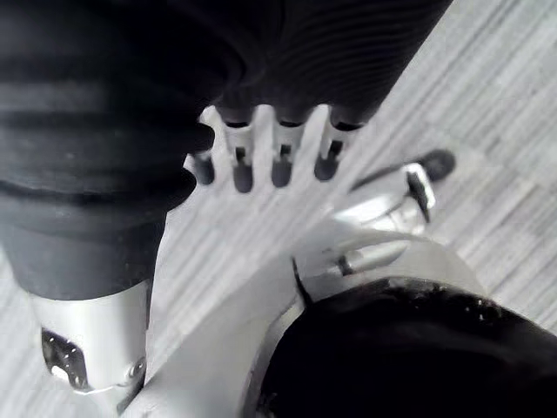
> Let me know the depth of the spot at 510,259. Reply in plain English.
Close to 496 millimeters.
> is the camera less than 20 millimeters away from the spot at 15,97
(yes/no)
No.
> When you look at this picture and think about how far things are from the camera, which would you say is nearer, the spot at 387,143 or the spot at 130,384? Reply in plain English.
The spot at 130,384 is nearer.
